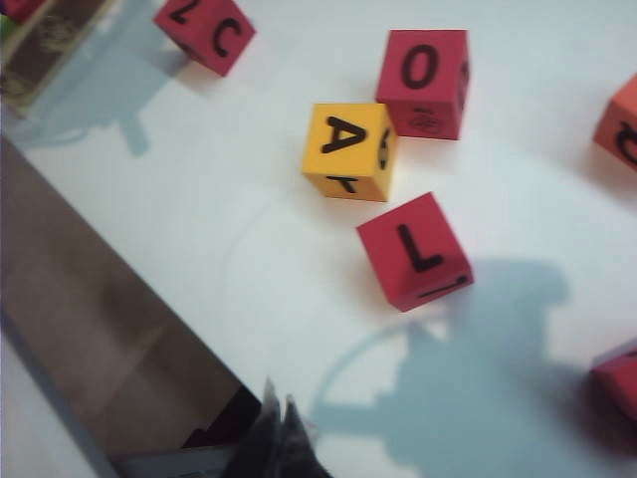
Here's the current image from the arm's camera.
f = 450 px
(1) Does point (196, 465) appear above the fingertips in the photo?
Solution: no
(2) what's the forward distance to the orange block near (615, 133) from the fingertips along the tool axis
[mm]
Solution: 200 mm
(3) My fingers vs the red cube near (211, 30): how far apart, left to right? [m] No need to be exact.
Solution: 0.09 m to the left
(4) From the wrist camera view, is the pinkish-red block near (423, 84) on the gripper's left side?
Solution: no
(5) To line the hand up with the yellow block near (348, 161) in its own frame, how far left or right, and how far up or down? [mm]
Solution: 20 mm to the right; 28 mm down
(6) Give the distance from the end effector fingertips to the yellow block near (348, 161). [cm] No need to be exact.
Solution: 21 cm
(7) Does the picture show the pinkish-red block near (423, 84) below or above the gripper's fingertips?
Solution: above
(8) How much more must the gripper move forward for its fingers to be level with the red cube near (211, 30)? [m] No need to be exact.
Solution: 0.34 m
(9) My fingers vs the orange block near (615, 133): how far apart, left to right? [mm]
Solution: 175 mm to the right
